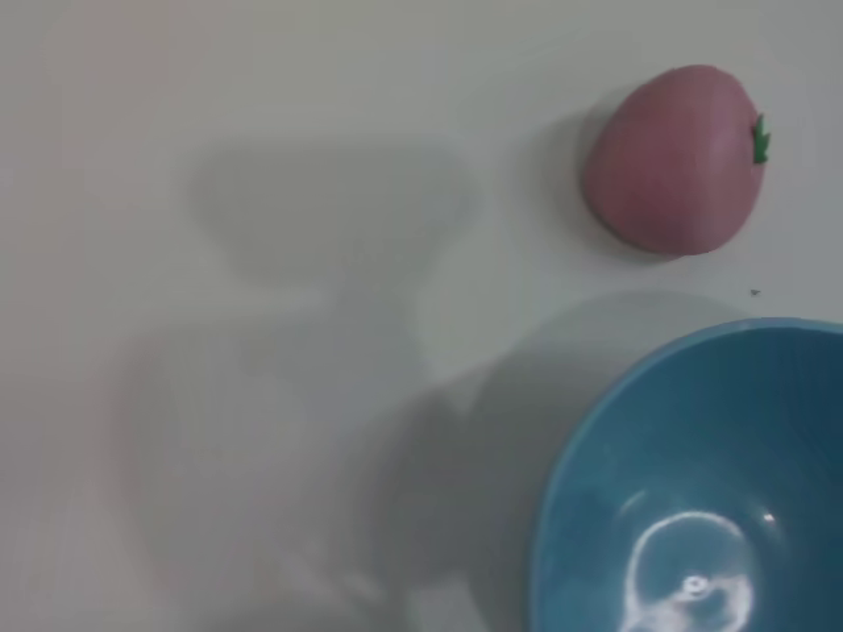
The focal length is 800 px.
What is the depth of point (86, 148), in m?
0.293
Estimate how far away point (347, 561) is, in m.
0.262
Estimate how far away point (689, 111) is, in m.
0.259
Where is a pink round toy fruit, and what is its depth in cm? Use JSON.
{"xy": [675, 159], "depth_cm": 25.9}
